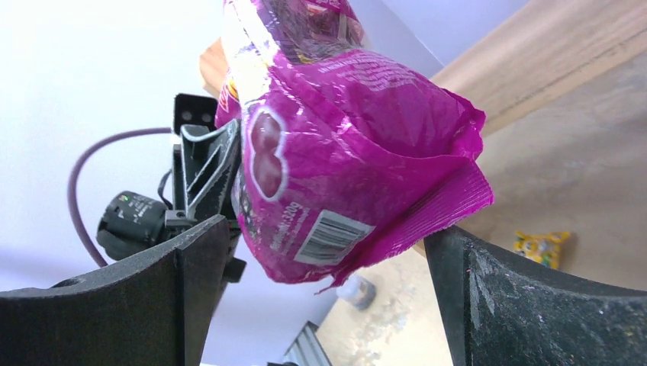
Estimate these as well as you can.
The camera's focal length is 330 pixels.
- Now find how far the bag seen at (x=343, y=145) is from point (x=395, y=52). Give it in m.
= 0.809
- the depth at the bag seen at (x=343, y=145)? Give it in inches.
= 4.2
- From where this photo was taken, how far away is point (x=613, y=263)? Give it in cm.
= 34.5
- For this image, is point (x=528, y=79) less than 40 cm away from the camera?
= Yep
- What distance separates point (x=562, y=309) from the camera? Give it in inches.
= 2.4
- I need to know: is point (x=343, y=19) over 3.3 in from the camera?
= Yep
